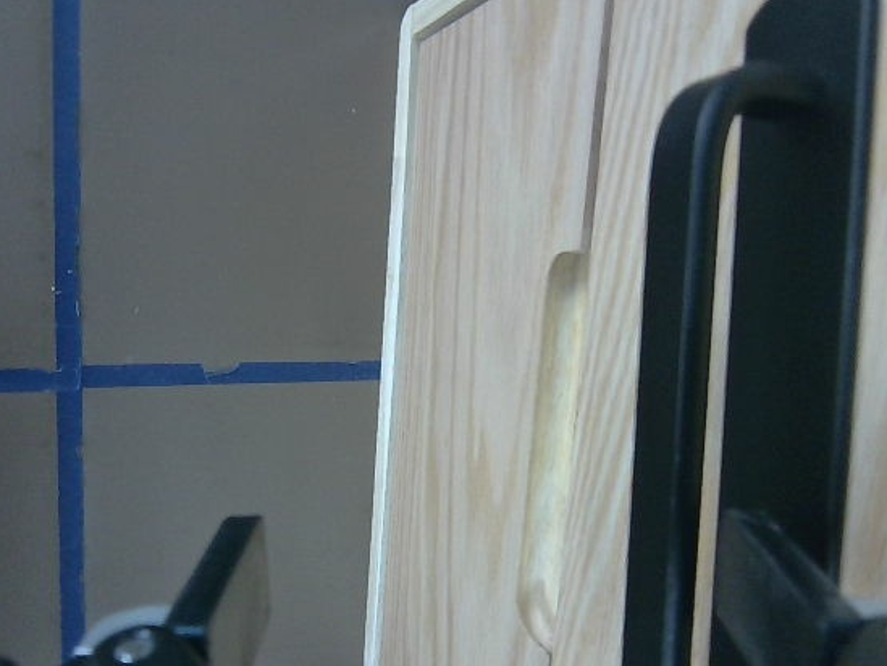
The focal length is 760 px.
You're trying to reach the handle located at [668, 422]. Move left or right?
right
